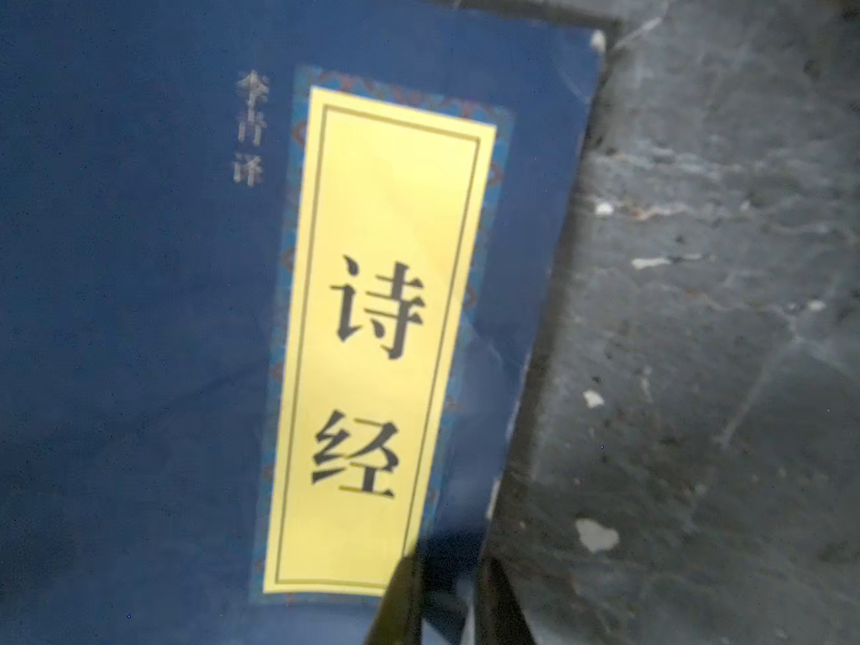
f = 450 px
Input: How far are the gripper fingertips from the yellow label at pixel (369, 381) (centimetres)? Format: JSON
Output: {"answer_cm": 4}
